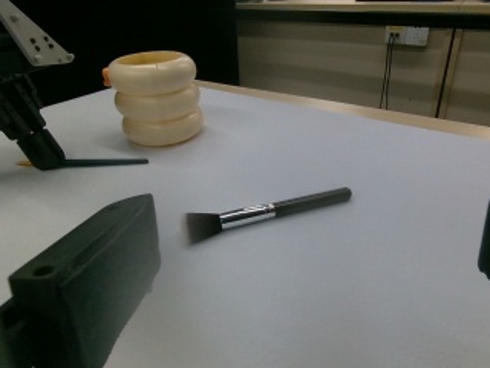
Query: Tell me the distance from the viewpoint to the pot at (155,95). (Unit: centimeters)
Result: 37.7 cm.
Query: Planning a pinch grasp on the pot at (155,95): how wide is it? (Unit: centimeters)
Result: 10.0 cm.
